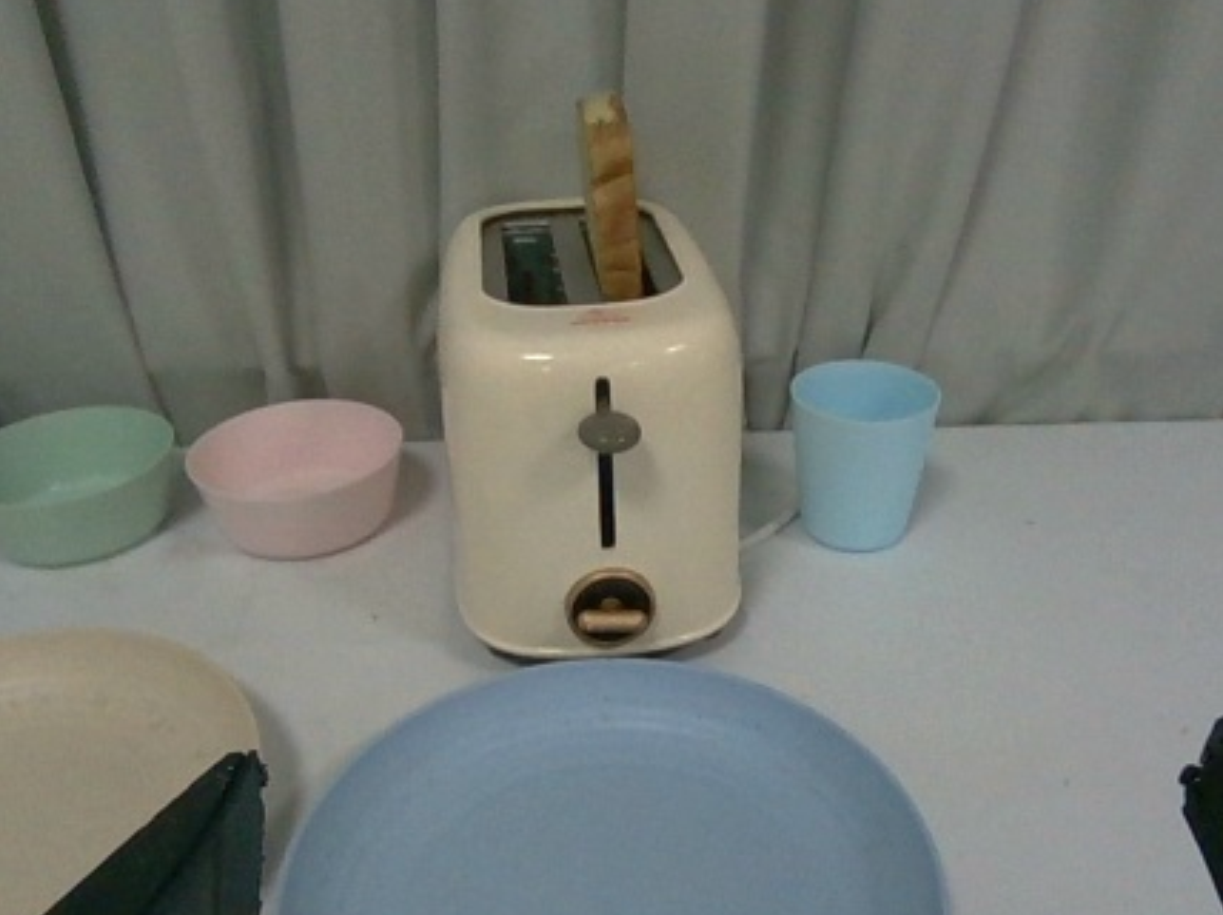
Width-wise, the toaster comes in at 126 millimeters.
